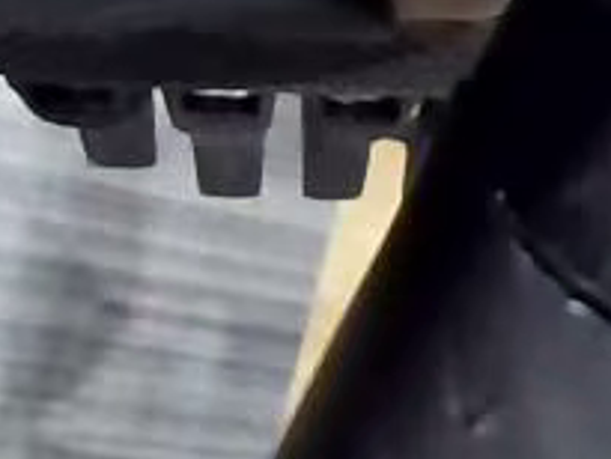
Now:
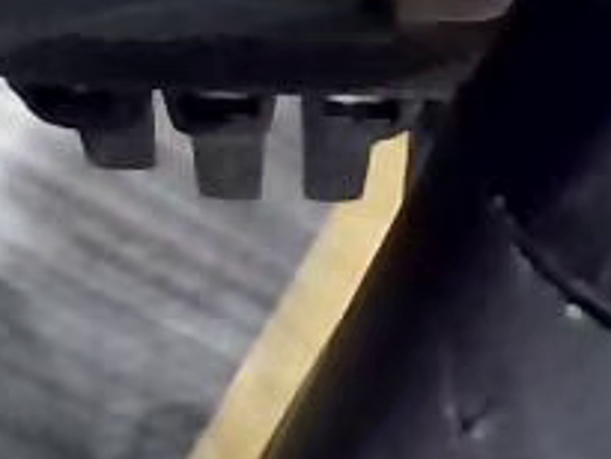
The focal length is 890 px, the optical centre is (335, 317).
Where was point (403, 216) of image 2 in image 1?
on the gripper
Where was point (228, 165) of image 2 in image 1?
on the gripper
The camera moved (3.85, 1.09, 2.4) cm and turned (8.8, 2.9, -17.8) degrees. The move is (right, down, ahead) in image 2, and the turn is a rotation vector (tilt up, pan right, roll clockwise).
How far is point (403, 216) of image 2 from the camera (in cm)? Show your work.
Same point in image 1: it moves with the camera, so can't triangulate
Depth ~ 7.0 cm
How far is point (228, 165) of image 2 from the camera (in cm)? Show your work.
Same point in image 1: it moves with the camera, so can't triangulate
Depth ~ 12.5 cm
